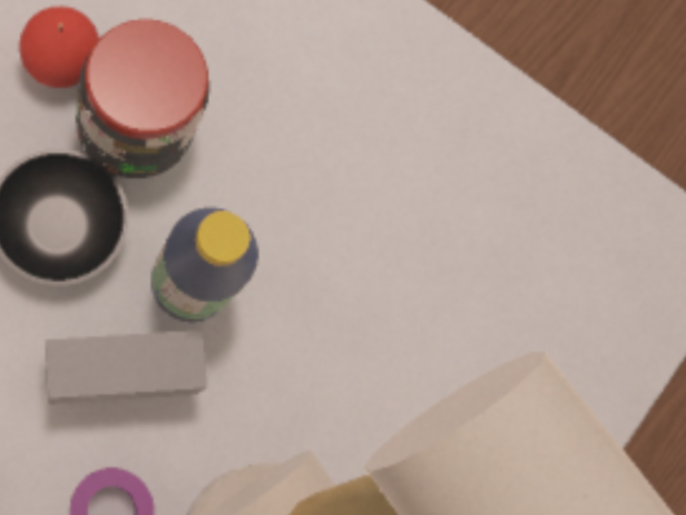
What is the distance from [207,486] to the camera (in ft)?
2.336

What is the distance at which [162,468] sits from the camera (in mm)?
715

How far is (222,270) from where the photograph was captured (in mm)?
630

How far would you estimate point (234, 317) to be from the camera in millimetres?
751

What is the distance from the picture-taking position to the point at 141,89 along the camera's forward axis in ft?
2.183

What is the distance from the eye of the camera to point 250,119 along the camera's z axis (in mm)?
786

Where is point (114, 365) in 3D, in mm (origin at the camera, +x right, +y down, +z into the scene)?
(-145, 71, 669)

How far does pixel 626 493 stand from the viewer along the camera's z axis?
1.467 feet

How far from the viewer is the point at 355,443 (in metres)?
0.755

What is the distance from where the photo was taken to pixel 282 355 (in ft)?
2.475
